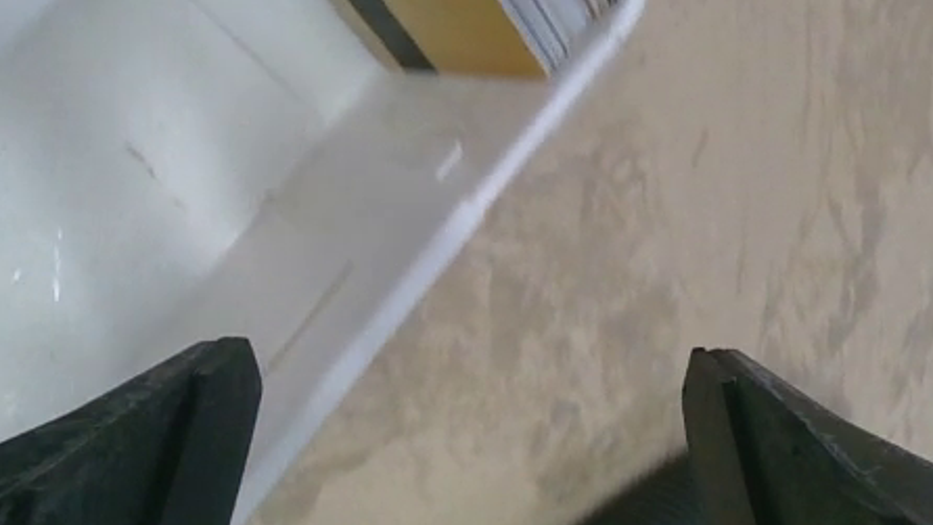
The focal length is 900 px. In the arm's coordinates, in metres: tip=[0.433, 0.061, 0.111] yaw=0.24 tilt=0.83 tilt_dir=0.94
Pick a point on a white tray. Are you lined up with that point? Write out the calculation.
White tray: pixel (111, 166)
Spot straight below the gripper: (334, 281)
Error right in the image ≈ -0.025 m
Error up in the image ≈ 0.016 m
Image right, in the arm's axes = (cos(yaw), sin(yaw)) = (cos(0.24), sin(0.24)) = (0.971, 0.238)
Image up, in the arm's axes = (-sin(yaw), cos(yaw)) = (-0.238, 0.971)
Move = error right × image right + error up × image up = -0.025 × (0.971, 0.238) + 0.016 × (-0.238, 0.971) = (-0.028, 0.010) m
New position = tip + move = (0.433, 0.061) + (-0.028, 0.010) = (0.405, 0.071) m
Length of the move = √((-0.028)² + 0.010²) = 0.030 m
Lined up (within 0.02 m)? 0.030 ≥ 0.02, so no
